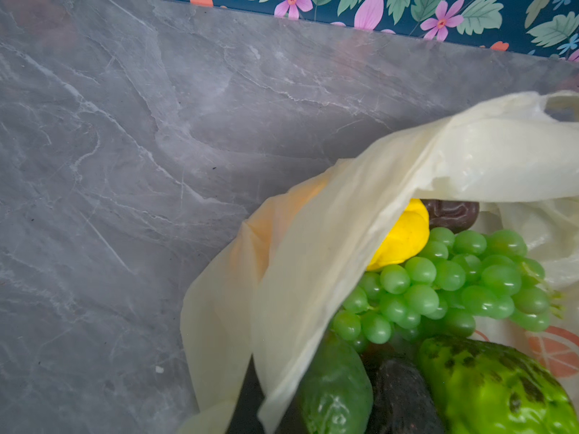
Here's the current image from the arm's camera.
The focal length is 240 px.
<question>Depth ordering question: point (2, 75) in front of point (143, 236) relative to the camera? True or false?</question>
<answer>False</answer>
<question>Depth ordering question: point (291, 115) in front of point (417, 322) relative to the camera? True or false?</question>
<answer>False</answer>
<question>Depth ordering question: point (14, 121) in front of point (39, 33) relative to the camera? True or false?</question>
<answer>True</answer>
<question>How far off is point (478, 15) from whoever took this picture?</question>
<answer>It's 16.0 in away.</answer>
<question>distance from point (39, 33) to point (143, 236)?</question>
<answer>My estimate is 10.6 in.</answer>
<question>What's the length of the vector from point (2, 75) to point (417, 322)?</question>
<answer>They're about 16.6 in apart.</answer>
<question>Could you tell me how far apart point (291, 115) and point (14, 121) really are?</question>
<answer>~10.3 in</answer>
